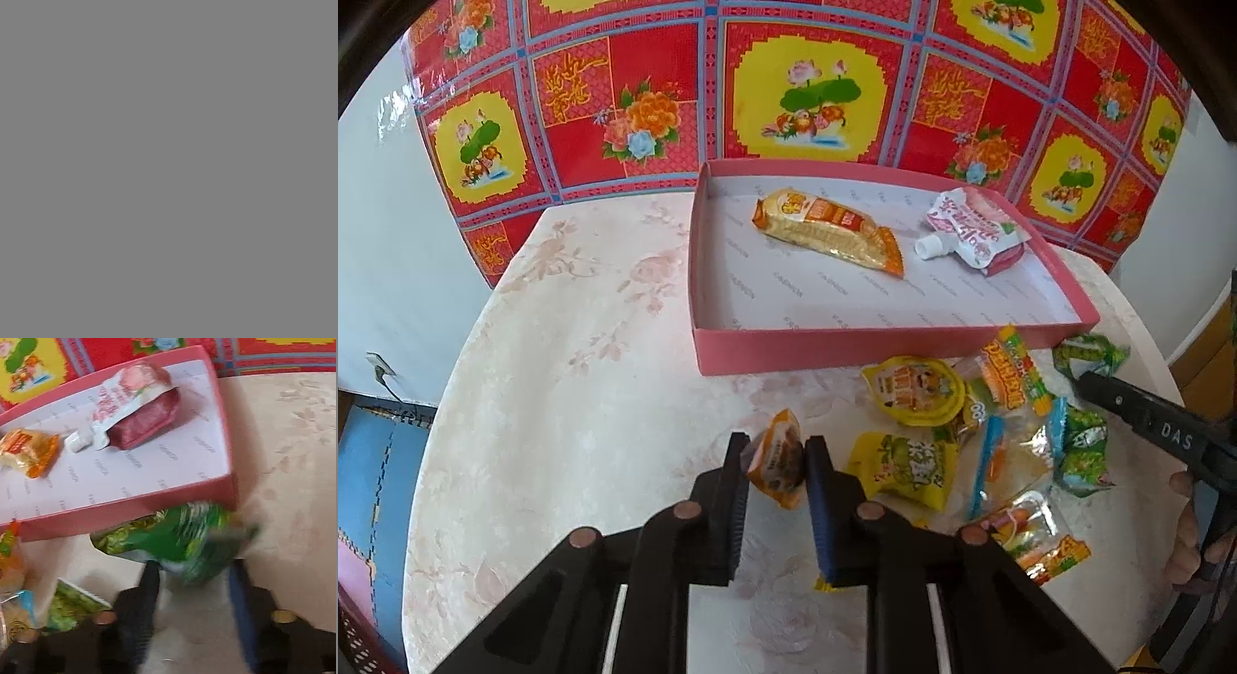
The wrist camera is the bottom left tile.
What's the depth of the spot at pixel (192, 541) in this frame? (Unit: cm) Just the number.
10.8
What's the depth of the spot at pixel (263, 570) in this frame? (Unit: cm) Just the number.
12.1
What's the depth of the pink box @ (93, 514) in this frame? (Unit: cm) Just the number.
14.7
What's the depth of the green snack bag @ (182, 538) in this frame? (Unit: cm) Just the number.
10.9
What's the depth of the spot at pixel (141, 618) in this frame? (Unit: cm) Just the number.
8.5
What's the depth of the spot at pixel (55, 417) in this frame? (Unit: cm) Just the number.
26.8
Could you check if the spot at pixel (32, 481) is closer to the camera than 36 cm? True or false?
true
